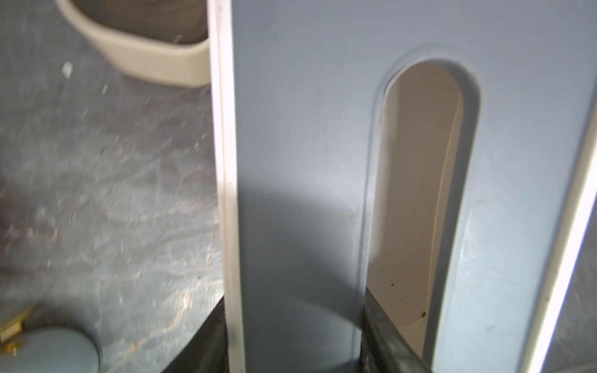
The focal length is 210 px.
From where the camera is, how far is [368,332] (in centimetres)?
7.4

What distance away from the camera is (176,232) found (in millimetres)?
226

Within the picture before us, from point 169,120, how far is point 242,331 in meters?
0.227

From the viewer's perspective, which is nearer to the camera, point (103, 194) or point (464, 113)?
point (464, 113)

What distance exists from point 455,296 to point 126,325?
0.934 feet

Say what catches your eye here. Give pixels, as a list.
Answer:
- outer wall (226, 226)

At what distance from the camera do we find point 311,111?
60 millimetres

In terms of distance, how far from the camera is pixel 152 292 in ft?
0.715

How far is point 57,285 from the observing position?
0.645 ft

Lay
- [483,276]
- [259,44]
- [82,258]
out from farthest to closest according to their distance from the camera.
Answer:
[82,258] → [483,276] → [259,44]

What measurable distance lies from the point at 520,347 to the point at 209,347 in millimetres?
118

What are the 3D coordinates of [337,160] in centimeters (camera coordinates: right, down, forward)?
(1.2, -0.5, 6.5)

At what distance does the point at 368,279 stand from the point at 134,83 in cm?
28.0

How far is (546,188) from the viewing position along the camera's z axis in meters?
0.073

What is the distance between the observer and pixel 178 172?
229mm

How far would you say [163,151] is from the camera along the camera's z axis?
22.5cm

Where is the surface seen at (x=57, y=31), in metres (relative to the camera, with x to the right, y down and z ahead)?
(-0.235, -0.133, 0.203)

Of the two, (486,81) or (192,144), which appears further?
(192,144)
